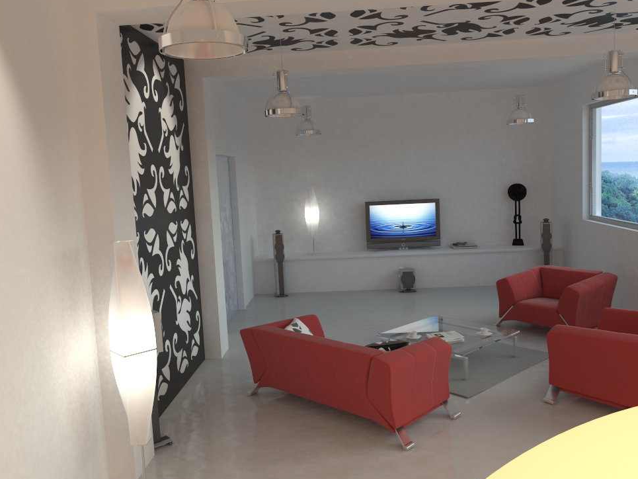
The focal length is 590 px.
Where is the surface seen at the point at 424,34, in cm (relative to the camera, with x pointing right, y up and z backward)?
(107, 208, -593)

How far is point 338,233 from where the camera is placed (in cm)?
1112

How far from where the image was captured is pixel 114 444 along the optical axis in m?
4.25

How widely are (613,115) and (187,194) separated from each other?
6110 millimetres

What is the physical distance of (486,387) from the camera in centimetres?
570

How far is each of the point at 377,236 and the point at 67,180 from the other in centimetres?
752

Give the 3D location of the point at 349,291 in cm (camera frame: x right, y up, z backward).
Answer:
(55, -93, -1055)

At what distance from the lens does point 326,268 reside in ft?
34.8

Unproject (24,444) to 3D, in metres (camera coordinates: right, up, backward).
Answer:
(-1.62, -1.12, -3.24)

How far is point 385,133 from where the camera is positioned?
1085cm

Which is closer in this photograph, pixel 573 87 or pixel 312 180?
pixel 573 87

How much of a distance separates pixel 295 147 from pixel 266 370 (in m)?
6.19

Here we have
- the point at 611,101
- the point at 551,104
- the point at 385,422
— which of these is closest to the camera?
the point at 385,422

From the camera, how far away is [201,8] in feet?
7.80

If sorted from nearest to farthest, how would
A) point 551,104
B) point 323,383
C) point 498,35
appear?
point 323,383
point 498,35
point 551,104

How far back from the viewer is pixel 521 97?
818cm

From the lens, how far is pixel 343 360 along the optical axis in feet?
15.6

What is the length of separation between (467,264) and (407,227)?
1263mm

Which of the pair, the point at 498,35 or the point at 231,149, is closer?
the point at 498,35

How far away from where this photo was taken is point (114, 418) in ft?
13.9

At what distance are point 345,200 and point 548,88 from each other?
4194 millimetres

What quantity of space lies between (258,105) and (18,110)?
25.7 ft

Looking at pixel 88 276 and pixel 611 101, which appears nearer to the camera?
pixel 88 276
